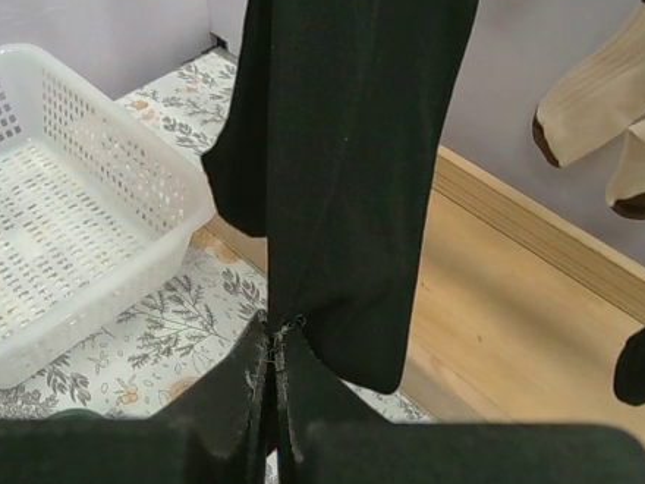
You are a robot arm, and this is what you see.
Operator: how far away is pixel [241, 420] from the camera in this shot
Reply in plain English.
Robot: The depth of pixel [241, 420] is 7.9 centimeters.
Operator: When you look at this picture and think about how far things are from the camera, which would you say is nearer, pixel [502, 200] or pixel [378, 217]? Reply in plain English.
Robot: Of pixel [502, 200] and pixel [378, 217], nearest the camera position is pixel [378, 217].
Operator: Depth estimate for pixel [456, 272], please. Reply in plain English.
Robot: In camera coordinates, pixel [456, 272] has a depth of 58.6 centimeters.
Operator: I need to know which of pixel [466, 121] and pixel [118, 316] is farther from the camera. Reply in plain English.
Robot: Of pixel [466, 121] and pixel [118, 316], the one sitting further away is pixel [466, 121].
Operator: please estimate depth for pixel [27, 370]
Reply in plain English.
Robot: In camera coordinates, pixel [27, 370] has a depth of 44.4 centimeters.
